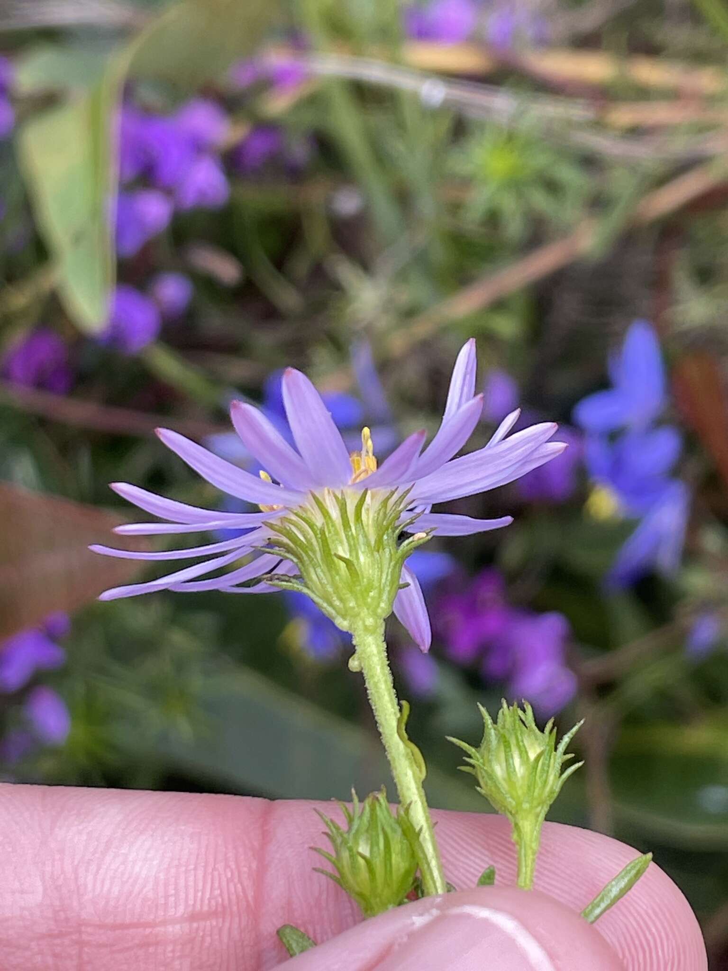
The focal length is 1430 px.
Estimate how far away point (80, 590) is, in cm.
13.9
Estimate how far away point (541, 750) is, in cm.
9.4
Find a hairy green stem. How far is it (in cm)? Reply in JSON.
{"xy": [398, 750], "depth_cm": 9.2}
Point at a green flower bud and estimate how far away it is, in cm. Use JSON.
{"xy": [520, 775], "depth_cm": 9.3}
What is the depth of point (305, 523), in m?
0.10
